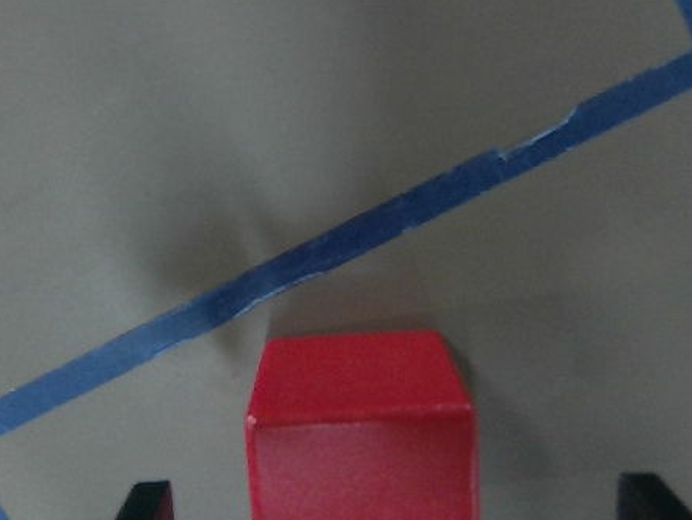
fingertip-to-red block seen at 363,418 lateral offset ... left: 0.006 m
